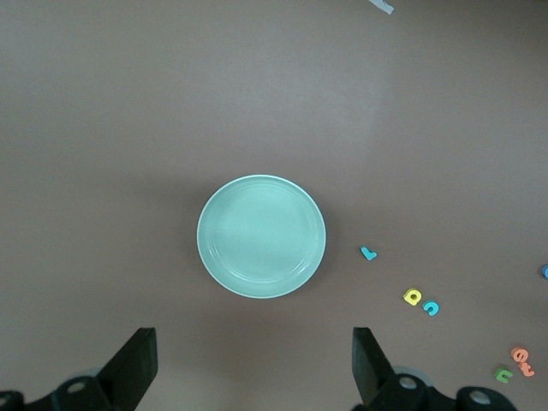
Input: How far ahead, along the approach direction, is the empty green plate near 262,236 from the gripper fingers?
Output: ~36.8 centimeters
